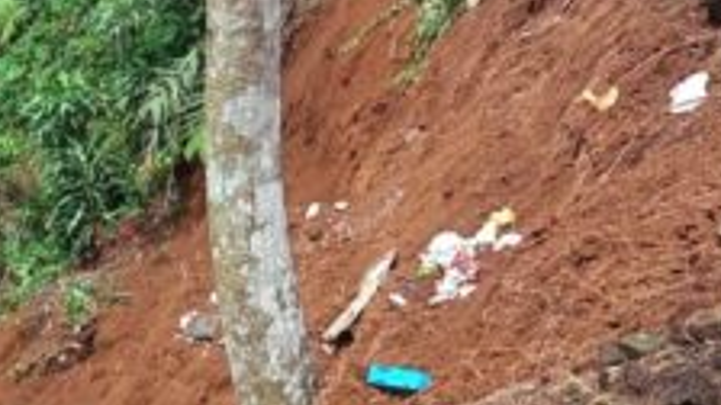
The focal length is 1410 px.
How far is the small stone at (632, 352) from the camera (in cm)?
375.6
